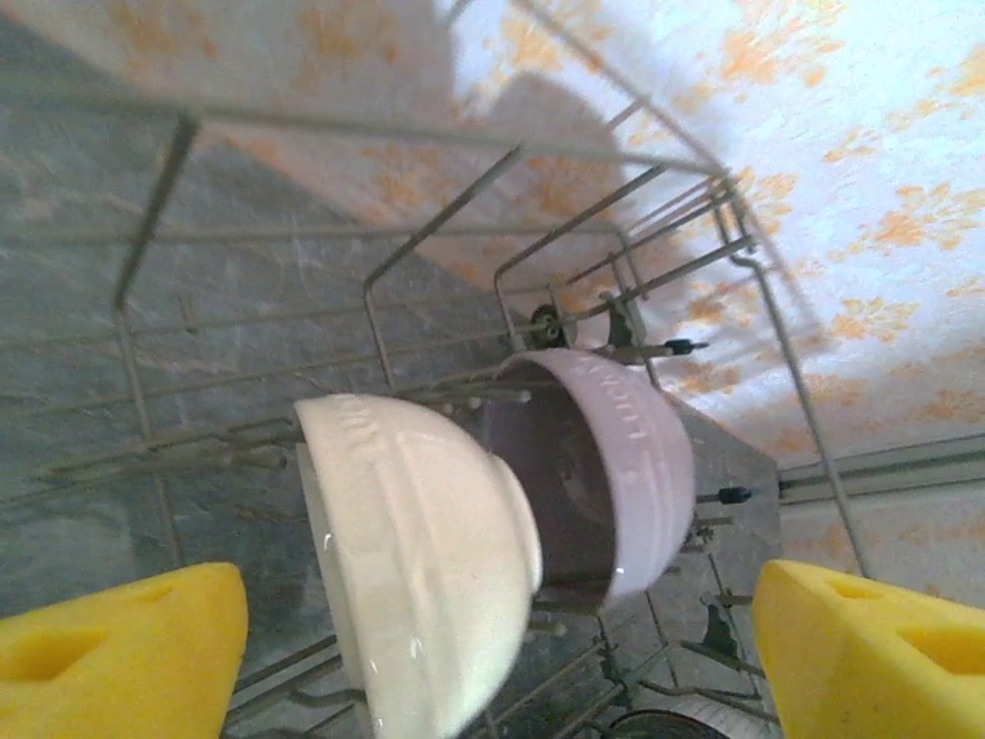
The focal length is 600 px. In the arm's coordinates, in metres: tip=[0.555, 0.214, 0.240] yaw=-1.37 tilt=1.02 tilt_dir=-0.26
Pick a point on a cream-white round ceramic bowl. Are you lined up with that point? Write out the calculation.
Cream-white round ceramic bowl: pixel (422, 519)
Spot straight below the gripper: (348, 603)
Error right in the image ≈ 0.017 m
Error up in the image ≈ 0.020 m
Image right, in the arm's axes = (cos(yaw), sin(yaw)) = (cos(-1.37), sin(-1.37)) = (0.199, -0.980)
Image up, in the arm's axes = (-sin(yaw), cos(yaw)) = (0.980, 0.199)
Move = error right · image right + error up · image up = 0.017 · (0.199, -0.980) + 0.020 · (0.980, 0.199) = (0.023, -0.013) m
New position = tip + move = (0.555, 0.214) + (0.023, -0.013) = (0.578, 0.201) m
Length of the move = √(0.023² + (-0.013)²) = 0.026 m
Lined up (within 0.02 m)? 0.026 ≥ 0.02, so no
